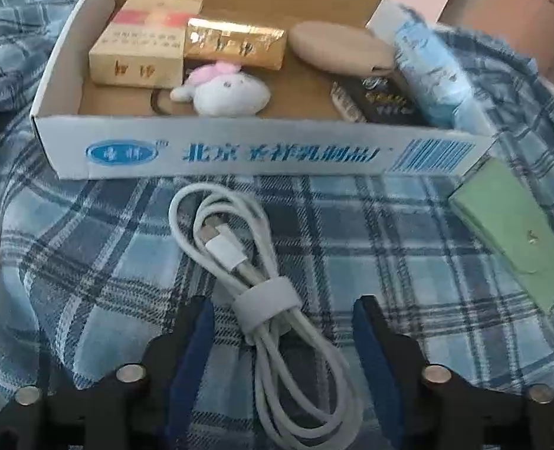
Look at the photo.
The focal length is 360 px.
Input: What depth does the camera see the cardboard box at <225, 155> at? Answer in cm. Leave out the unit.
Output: 15.6
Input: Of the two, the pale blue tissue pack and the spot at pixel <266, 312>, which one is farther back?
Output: pale blue tissue pack
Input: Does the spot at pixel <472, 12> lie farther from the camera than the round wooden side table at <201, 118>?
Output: not in this picture
